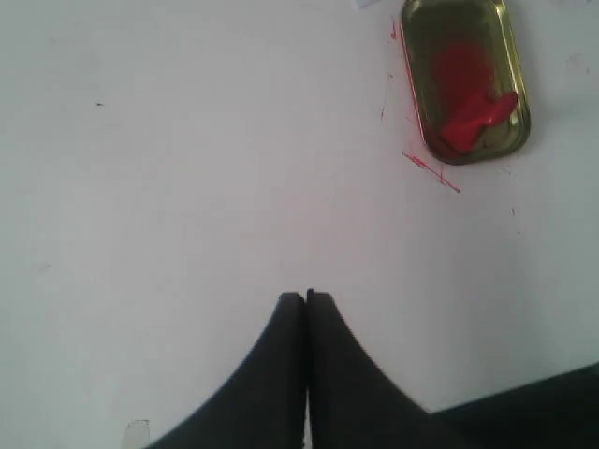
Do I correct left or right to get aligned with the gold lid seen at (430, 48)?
Right, judging by the image.
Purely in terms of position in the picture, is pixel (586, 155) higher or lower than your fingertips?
In the picture, pixel (586, 155) appears higher than the fingertips.
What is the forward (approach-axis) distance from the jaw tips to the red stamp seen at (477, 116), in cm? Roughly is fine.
21 cm in the pointing direction.
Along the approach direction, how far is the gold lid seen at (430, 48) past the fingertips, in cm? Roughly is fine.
26 cm ahead.
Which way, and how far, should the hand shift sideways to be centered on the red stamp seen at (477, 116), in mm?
I'd say 118 mm right.
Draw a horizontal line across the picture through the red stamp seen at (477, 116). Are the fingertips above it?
No.
